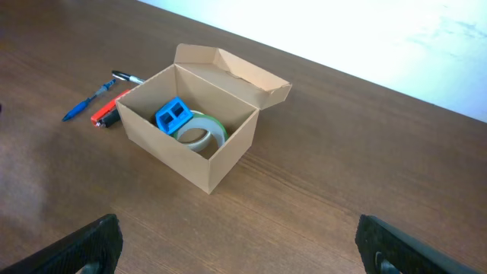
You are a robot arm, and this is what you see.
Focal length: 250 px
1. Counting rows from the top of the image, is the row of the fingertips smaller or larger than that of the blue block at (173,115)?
larger
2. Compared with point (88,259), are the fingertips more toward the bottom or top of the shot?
top
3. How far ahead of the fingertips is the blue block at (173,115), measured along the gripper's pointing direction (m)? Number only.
0.305
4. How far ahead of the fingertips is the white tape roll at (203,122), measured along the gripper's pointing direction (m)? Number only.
0.322
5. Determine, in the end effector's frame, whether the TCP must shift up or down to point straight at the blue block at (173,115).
down
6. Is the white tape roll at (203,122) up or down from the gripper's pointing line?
down
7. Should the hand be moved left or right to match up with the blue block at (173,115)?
left
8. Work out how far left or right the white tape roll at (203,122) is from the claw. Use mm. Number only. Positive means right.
-67
